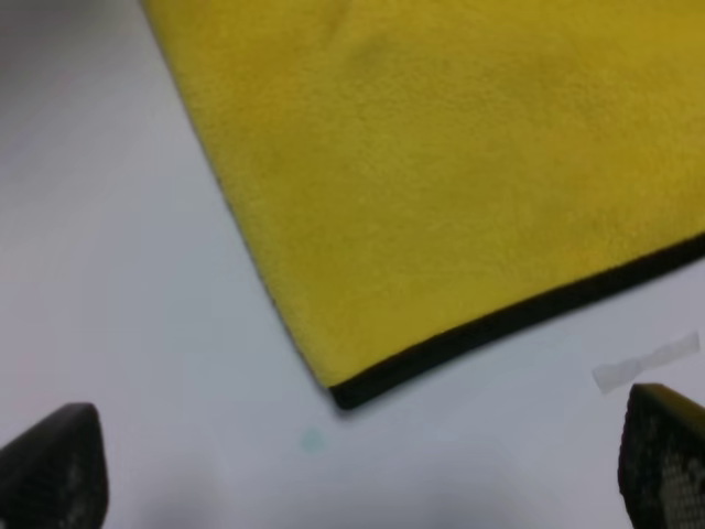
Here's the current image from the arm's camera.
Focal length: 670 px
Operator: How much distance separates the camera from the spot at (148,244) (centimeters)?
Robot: Roughly 22.2 cm from the viewpoint.
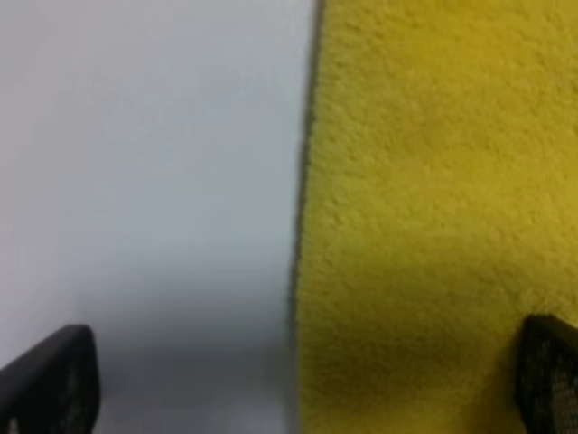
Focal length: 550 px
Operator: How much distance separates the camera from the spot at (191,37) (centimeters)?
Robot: Roughly 10.2 cm from the viewpoint.
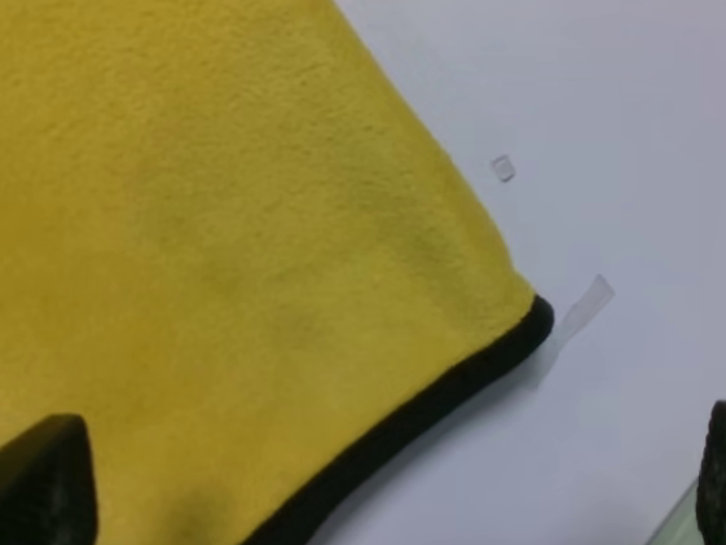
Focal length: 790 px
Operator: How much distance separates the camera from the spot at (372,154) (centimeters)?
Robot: Roughly 19.3 cm from the viewpoint.
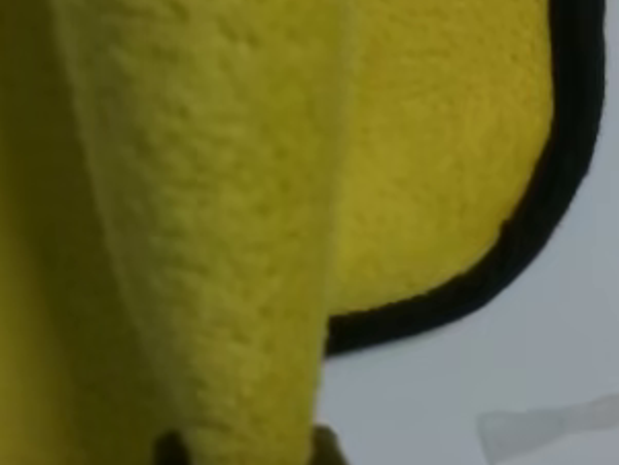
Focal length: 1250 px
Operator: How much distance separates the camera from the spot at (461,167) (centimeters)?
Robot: Roughly 22.7 cm from the viewpoint.
